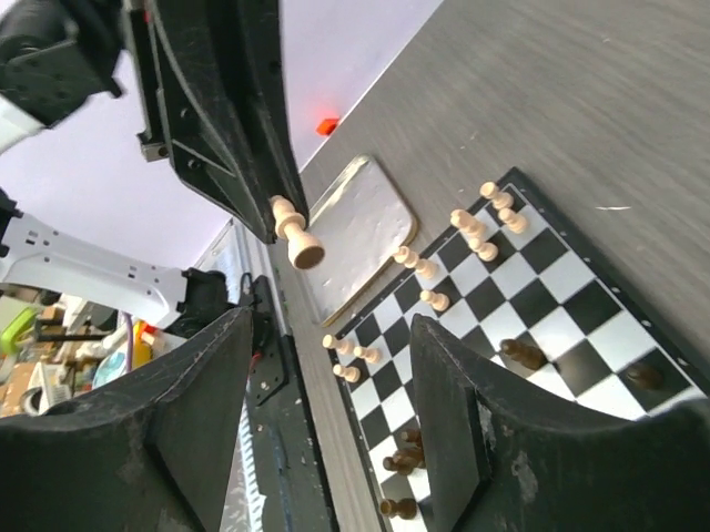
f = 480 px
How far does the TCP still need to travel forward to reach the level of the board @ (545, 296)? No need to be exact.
14 cm more.

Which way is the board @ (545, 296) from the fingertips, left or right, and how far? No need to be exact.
From here, 17 cm right.

